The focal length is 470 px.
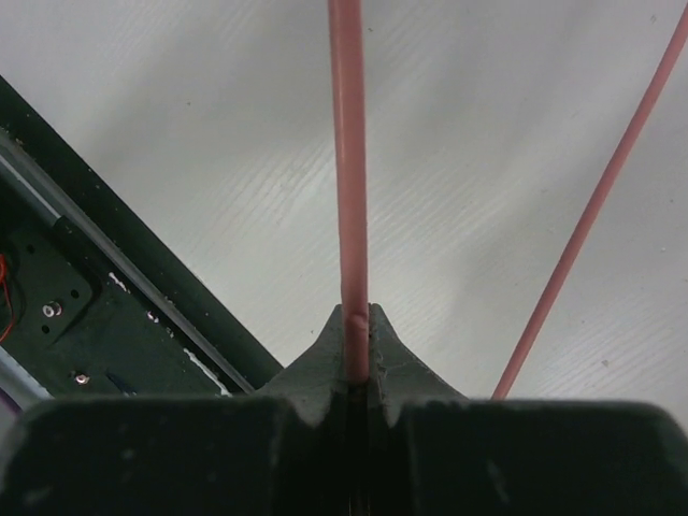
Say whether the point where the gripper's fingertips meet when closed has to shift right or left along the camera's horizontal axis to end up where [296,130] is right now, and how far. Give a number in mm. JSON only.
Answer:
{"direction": "left", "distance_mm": 30}

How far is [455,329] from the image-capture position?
0.264 metres

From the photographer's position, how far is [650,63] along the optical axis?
20.6cm

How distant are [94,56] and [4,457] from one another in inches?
11.65

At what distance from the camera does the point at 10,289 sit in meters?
0.320

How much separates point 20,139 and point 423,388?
32.9cm

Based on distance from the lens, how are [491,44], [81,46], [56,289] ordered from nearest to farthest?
[491,44] < [81,46] < [56,289]

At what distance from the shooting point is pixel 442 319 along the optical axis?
0.264 metres

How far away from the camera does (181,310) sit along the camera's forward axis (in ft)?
1.020

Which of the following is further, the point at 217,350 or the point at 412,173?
the point at 217,350

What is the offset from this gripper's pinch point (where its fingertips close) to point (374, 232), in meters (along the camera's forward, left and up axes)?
(0.110, -0.013, 0.031)

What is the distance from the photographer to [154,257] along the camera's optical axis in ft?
0.997

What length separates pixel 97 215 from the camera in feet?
1.009

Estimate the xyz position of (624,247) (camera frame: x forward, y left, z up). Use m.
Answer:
(0.230, -0.143, 0.005)

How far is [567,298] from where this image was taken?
9.60 inches

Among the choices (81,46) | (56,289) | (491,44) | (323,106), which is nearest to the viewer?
(491,44)

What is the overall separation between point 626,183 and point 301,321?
0.192m

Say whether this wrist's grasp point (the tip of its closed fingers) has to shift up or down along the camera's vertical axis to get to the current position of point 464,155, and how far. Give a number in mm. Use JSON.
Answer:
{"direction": "up", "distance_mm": 70}

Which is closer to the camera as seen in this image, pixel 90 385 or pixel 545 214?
pixel 545 214

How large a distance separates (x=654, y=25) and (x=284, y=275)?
0.734 ft

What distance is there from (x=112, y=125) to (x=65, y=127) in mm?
33

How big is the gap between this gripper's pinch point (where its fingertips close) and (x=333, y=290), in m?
0.126

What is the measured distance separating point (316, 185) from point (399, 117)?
0.191 feet

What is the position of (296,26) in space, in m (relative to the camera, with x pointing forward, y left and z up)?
(0.239, 0.024, 0.119)

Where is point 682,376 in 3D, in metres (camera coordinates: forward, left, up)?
(0.240, -0.182, -0.064)

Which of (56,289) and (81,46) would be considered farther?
(56,289)

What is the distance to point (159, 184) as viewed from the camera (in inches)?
11.18
